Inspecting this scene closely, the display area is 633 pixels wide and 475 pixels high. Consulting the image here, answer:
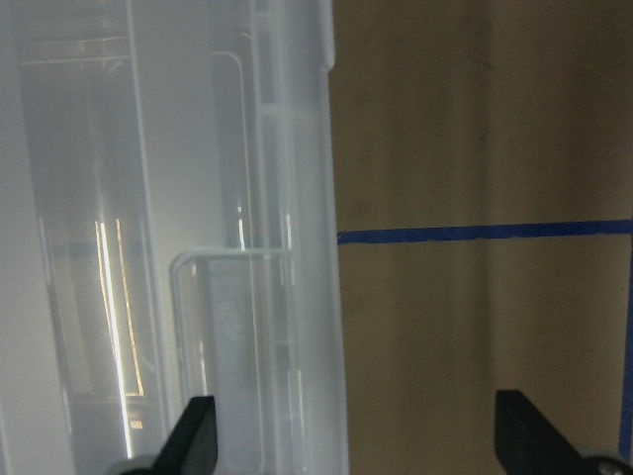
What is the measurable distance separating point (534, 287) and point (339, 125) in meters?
0.18

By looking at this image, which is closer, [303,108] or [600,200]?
[303,108]

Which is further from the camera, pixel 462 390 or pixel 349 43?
pixel 462 390

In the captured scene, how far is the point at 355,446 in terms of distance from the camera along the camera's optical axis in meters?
0.36

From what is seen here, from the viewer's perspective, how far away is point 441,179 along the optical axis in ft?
1.07

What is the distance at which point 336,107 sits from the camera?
0.32 metres

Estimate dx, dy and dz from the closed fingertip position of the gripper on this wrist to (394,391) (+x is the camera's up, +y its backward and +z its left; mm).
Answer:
(-59, -189, -46)

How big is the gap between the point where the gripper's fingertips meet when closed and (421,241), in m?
0.19

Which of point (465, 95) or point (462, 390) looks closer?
point (465, 95)

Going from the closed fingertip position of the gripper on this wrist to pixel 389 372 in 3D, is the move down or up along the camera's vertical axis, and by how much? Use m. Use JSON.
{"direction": "down", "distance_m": 0.044}

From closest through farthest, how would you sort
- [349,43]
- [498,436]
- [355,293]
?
[498,436] → [349,43] → [355,293]

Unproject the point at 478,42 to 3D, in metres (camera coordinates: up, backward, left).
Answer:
(0.133, -0.312, -0.108)

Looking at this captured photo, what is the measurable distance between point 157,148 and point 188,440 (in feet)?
0.81

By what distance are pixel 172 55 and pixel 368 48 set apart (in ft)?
0.44

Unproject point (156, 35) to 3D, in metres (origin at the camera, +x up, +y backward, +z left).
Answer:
(0.137, -0.311, 0.110)

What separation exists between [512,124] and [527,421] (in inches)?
9.71

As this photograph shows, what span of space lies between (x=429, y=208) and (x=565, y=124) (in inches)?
4.30

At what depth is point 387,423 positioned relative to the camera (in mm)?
353

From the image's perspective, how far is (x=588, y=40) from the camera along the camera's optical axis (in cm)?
31.1

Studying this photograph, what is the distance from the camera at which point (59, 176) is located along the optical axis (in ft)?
1.07

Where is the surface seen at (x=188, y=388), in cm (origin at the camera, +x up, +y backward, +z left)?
(-11.2, -34.2, 9.7)

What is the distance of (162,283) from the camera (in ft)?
1.10

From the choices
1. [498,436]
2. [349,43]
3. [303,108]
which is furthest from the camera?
[349,43]

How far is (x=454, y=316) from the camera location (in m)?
0.34

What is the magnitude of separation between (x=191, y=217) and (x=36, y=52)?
0.500 feet

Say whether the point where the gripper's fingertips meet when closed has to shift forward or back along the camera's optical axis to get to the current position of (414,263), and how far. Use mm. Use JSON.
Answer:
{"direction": "forward", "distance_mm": 174}

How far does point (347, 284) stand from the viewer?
0.34 meters
